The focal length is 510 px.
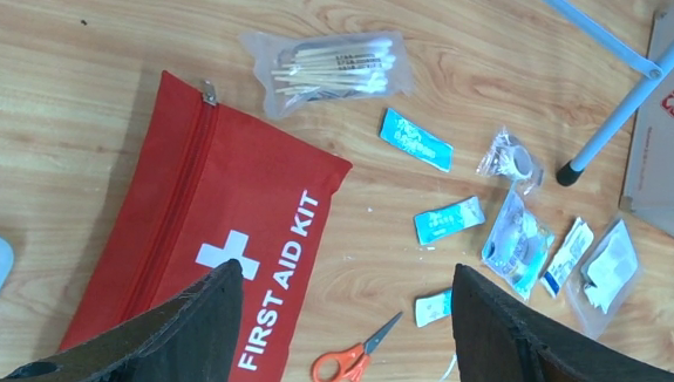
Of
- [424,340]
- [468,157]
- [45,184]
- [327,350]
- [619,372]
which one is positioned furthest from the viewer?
[468,157]

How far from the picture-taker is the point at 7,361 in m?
0.27

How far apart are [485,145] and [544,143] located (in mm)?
82

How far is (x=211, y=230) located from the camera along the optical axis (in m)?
0.28

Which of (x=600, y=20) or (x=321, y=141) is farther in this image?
(x=600, y=20)

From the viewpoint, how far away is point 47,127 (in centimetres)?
28.3

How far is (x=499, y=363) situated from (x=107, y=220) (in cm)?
25.9

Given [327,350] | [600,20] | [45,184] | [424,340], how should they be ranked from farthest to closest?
[600,20] > [424,340] > [327,350] > [45,184]

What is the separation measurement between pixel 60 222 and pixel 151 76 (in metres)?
0.10

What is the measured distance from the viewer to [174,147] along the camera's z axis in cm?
28.5

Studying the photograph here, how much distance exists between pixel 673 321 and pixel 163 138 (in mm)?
663

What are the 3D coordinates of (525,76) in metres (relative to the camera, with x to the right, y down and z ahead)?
(0.181, -0.109, 0.485)

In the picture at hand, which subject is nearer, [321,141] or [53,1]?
[53,1]

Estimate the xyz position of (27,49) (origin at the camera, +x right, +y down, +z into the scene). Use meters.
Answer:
(-0.166, -0.076, 0.279)

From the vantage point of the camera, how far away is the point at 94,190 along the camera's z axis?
0.965 feet

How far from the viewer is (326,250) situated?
37.1 cm

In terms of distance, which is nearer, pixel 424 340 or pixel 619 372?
pixel 619 372

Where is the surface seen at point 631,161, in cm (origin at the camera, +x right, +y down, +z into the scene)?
(33.9, -3.4, 57.3)

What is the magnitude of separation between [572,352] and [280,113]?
27.0cm

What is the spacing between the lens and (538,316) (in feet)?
0.34

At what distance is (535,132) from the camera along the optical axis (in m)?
0.49

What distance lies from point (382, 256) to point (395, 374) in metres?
0.10

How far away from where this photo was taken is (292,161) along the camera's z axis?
31.5cm
